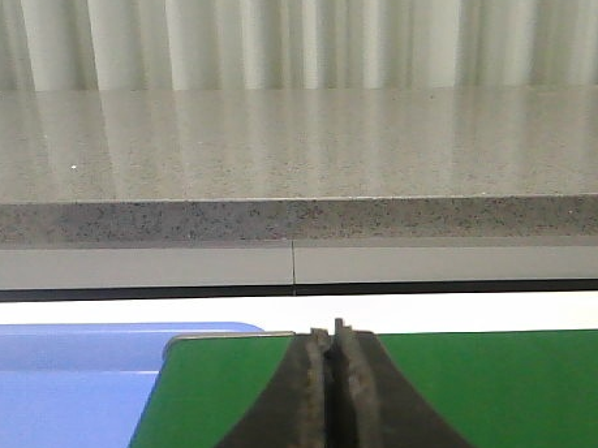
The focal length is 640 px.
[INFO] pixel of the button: Not visible.
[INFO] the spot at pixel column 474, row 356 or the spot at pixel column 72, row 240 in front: The spot at pixel column 474, row 356.
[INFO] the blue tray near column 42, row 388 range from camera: 462 millimetres.
